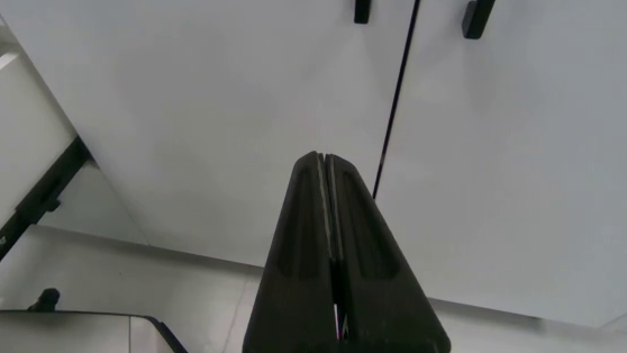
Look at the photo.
In this picture, how far from the camera is the spot at (488, 192)? (Unit: cm)
37.6 cm.
From the camera's point of view, is the spot at (493, 118) or the spot at (573, 46) farther away?
The spot at (493, 118).
Which is nearer to us in this shot, the spot at (306, 11) or the spot at (250, 138)?
The spot at (306, 11).
How far apart, point to point, are the spot at (488, 192) and the spot at (480, 9)? (Unit: cm)
20.6 cm.
